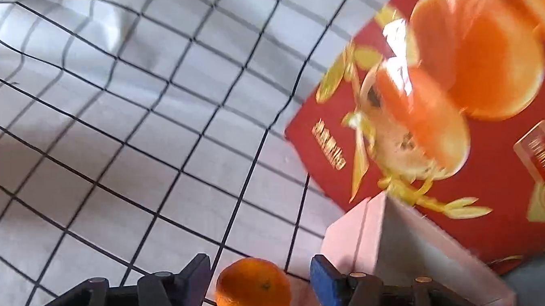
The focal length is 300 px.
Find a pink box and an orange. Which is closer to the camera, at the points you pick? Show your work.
Pink box: at (396, 242), depth: about 19.8 cm
Orange: at (252, 290), depth: about 15.3 cm
Depths: 15.3 < 19.8
Closer: orange
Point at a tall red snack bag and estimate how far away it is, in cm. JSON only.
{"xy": [447, 107], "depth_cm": 14.8}
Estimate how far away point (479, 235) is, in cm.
17.9
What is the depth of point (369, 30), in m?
0.171
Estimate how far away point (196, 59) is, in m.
0.217
